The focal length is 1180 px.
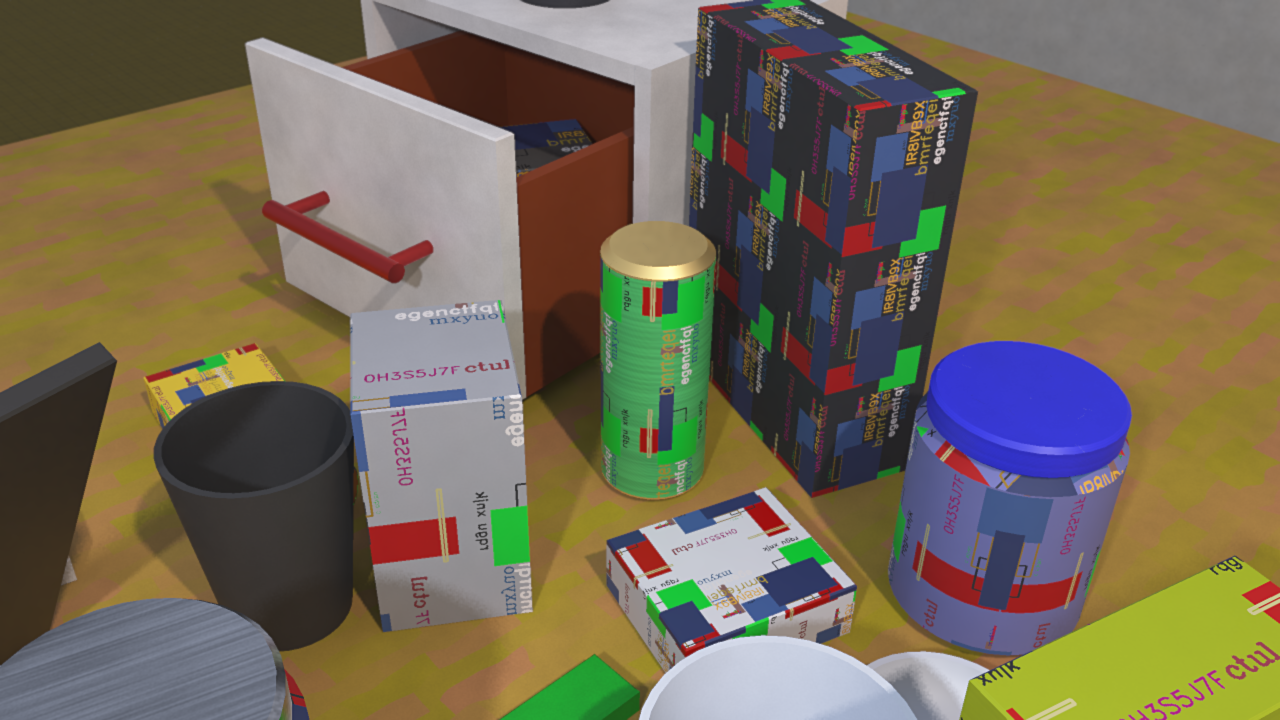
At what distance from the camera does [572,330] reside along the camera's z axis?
657 millimetres

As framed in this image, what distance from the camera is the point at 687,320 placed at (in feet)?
1.749

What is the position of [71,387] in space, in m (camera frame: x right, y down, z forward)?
(-0.164, 0.008, 0.340)

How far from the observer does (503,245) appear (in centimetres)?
58.3

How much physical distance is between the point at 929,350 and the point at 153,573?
38.2cm

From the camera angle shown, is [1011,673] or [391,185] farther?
[391,185]

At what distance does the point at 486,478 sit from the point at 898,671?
0.186 m

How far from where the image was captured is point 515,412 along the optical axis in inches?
18.29

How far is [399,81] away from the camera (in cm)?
74.2

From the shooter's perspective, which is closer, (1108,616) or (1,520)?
(1108,616)

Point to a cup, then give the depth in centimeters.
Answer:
(276, 530), 45.9 centimeters

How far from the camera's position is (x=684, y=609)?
1.605 ft

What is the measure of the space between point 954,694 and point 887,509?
125mm

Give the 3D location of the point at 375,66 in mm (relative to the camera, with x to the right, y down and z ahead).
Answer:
(-163, -180, 723)

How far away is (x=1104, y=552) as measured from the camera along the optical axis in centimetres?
56.6

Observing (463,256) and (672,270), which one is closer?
(672,270)

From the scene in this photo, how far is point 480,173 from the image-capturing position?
569mm

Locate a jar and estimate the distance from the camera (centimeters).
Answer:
(1008, 495), 45.7 centimeters

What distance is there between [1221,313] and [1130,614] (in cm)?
53.2
